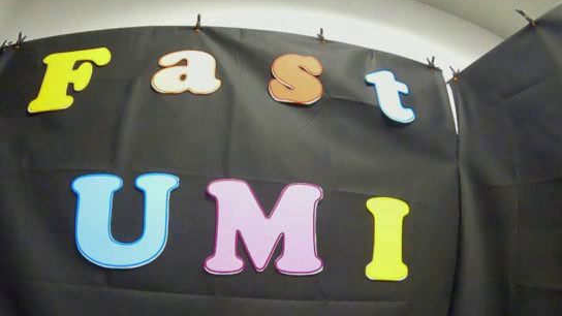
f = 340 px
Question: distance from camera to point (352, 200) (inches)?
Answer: 41.5 in or so.

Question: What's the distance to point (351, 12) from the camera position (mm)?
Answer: 1480 mm.

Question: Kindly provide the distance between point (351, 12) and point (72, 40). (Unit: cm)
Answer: approx 119.9 cm

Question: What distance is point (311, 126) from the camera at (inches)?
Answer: 44.5 in.

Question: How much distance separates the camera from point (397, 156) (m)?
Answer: That's 1.177 m.

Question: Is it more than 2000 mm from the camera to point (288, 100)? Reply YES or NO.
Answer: NO

